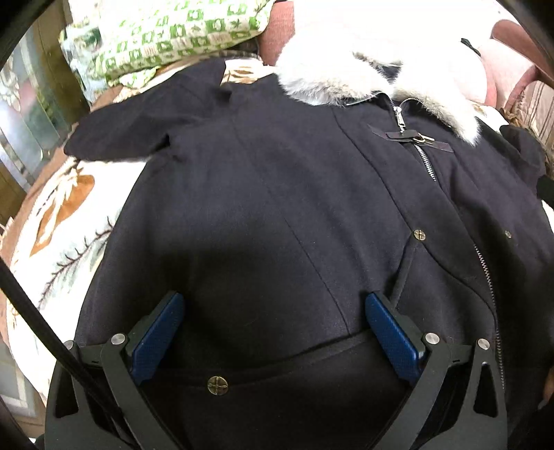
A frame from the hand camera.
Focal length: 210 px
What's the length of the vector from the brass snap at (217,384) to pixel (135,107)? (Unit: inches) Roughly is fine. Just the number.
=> 12
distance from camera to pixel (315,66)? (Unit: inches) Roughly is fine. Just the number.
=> 8
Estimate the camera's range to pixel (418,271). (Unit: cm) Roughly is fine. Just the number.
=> 11
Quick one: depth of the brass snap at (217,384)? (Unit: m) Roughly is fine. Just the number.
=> 0.08
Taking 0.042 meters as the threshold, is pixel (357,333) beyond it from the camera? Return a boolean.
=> True
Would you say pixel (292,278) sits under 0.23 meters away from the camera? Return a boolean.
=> True
